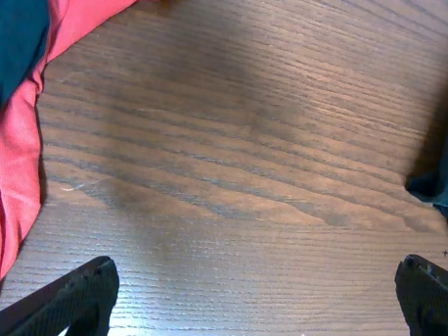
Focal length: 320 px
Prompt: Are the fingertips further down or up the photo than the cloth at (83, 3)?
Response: The fingertips are further down in the photo.

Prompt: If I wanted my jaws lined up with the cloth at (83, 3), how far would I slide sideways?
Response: Maybe 11.3 cm to the left.

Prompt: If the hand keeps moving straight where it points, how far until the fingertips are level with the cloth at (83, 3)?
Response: 15.7 cm more.

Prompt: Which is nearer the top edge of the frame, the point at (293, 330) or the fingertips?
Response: The fingertips are closer to the top edge than the point at (293, 330).

